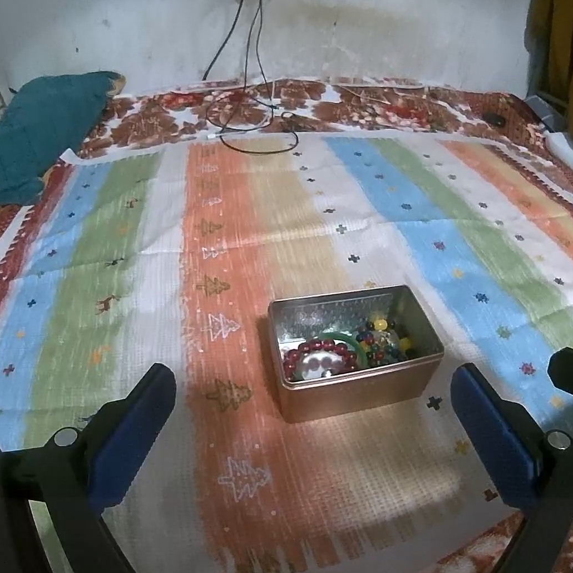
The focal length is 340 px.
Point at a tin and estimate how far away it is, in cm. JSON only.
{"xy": [357, 390], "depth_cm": 27.1}
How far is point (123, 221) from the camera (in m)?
0.50
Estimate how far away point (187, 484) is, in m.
0.22
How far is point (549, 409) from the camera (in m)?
0.28
